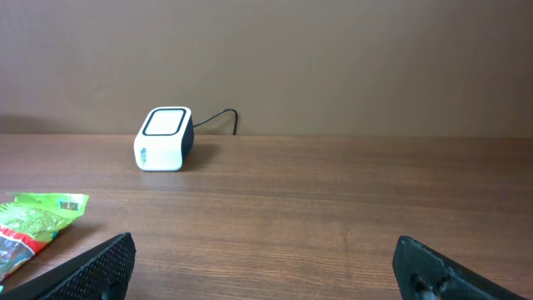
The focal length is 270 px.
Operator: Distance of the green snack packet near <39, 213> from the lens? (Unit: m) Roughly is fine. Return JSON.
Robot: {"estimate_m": 0.34}
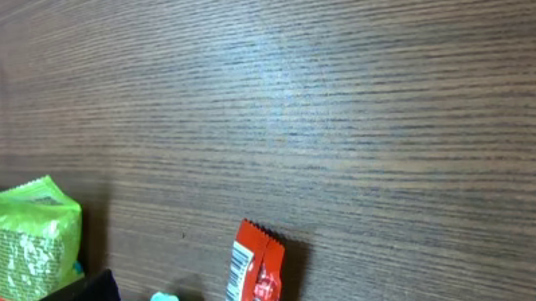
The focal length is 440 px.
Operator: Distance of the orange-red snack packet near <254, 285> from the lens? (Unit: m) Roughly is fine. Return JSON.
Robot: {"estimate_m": 0.18}
